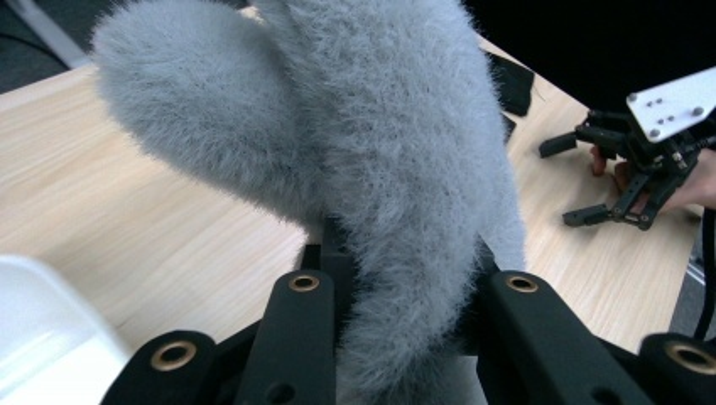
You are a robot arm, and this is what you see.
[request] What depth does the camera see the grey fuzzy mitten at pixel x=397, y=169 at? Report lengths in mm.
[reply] roughly 77 mm
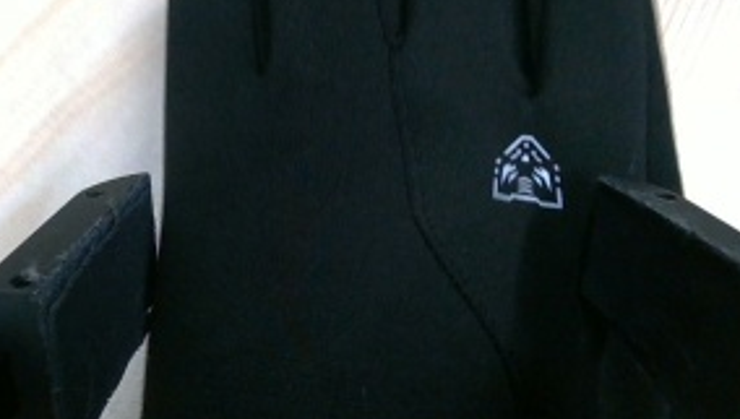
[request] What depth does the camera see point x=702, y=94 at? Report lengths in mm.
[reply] roughly 141 mm
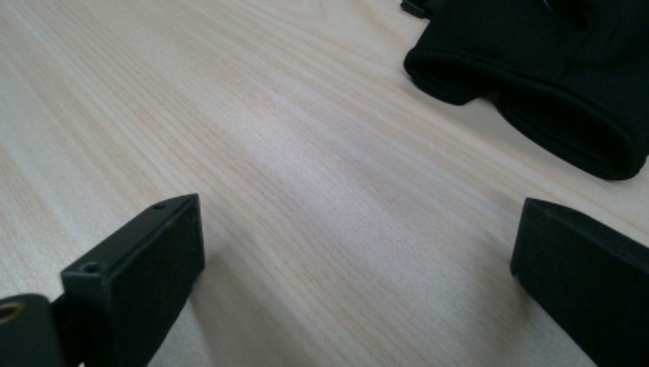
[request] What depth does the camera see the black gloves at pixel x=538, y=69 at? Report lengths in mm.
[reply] roughly 110 mm
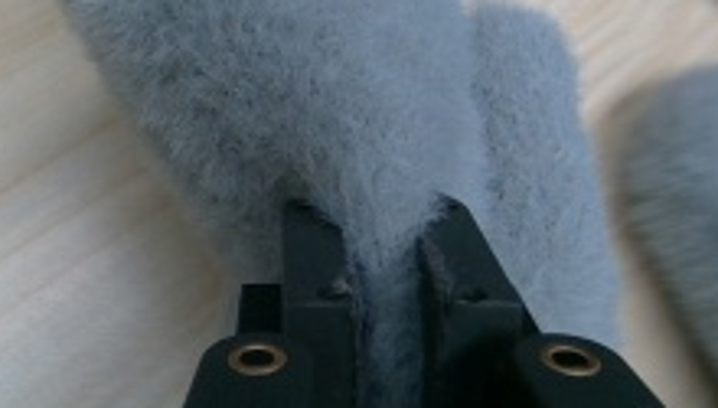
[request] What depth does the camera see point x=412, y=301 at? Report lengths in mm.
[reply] roughly 93 mm
